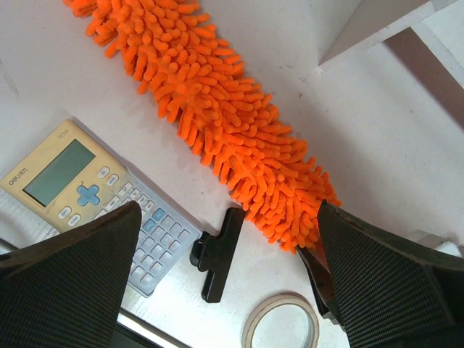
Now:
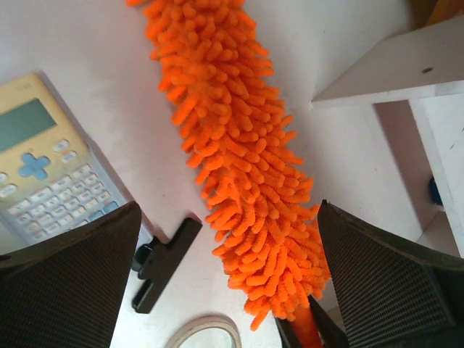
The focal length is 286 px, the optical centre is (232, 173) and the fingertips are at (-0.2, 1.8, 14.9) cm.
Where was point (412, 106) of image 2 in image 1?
[416, 31]
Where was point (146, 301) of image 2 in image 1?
[212, 291]
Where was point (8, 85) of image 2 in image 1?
[51, 136]
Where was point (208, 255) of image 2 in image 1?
[259, 238]
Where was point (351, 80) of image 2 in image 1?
[353, 30]
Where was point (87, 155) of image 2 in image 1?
[126, 175]
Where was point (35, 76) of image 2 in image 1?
[68, 122]
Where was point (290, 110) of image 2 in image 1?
[299, 80]
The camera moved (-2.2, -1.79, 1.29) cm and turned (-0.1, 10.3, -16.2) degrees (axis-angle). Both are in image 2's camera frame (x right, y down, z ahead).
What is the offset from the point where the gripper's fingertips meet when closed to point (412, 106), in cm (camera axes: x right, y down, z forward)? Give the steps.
In image 1: (416, 31)
Lens distortion: small
Without the rotation = (416, 31) rotated by (0.1, -10.3, 16.2) degrees = (379, 89)
Shift in x = 379 - 412 = -33 px
Pixels from centre = 379 - 232 = 147 px
Depth = (focal length × move right - pixels from centre × move ahead) / shift = (286 × (-2.2) - 147 × 1.29) / (-33) = (-629.2 - 189.63) / (-33) = -818.83 / (-33) = 24.8 cm
Right of the camera ≈ 15.8 cm
Down from the camera ≈ -5.9 cm
From the fingertips = (right, down, depth) - fingertips = (15.8, -5.9, 24.8) - (-0.2, 1.8, 14.9) = (16.0, -7.7, 9.9) cm
Would the fingertips close on that exact spot? no
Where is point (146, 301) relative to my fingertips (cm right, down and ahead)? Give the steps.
In image 1: (212, 291)
Lens distortion: small
Without the rotation = (212, 291) rotated by (0.1, -10.3, 16.2) degrees = (126, 277)
Shift in y = 277 - 301 = -24 px
Pixels from centre = 277 - 173 = 104 px
Depth = (focal length × move down - pixels from centre × move ahead) / shift = (286 × (-1.79) - 104 × 1.29) / (-24) = (-511.94 - 134.16) / (-24) = -646.1 / (-24) = 26.9 cm
Right of the camera = (x - centre x) × depth / focal length = (146 - 232) × 26.9 / 286 = -8.1 cm
Down from the camera = (y - centre y) × depth / focal length = (301 - 173) × 26.9 / 286 = 12.0 cm
From the fingertips = (right, down, depth) - fingertips = (-8.1, 12.0, 26.9) - (-0.2, 1.8, 14.9) = (-7.9, 10.2, 12.0) cm
Would the fingertips close on that exact spot? no
